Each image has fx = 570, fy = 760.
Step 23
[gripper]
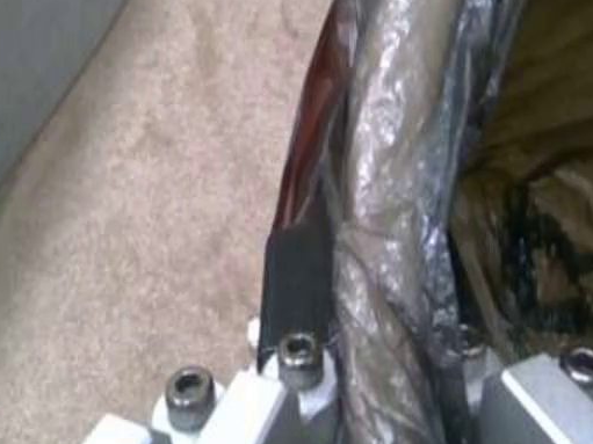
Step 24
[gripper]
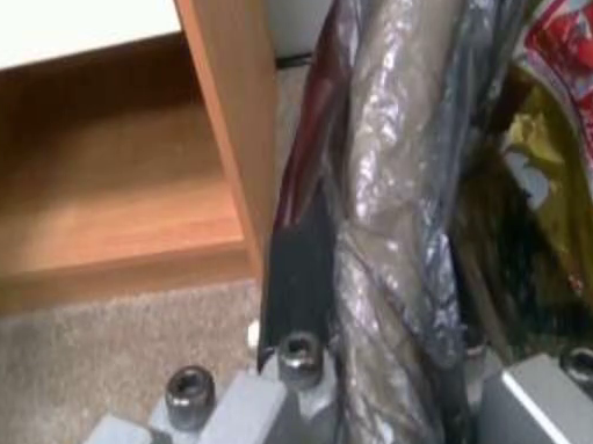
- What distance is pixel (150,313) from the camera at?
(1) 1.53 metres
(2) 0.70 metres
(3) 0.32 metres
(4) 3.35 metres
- (2)
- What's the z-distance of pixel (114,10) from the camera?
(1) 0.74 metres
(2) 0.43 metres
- (2)
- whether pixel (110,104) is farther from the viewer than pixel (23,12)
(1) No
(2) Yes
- (2)
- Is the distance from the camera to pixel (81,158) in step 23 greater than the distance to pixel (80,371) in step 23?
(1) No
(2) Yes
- (2)
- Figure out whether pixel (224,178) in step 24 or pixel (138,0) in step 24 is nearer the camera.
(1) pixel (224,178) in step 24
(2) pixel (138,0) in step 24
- (2)
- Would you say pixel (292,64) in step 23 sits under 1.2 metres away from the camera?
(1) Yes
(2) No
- (1)
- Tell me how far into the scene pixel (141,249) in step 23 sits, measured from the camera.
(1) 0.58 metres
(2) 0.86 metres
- (1)
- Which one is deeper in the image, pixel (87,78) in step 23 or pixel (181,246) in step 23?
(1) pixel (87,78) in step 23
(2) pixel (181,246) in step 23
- (1)
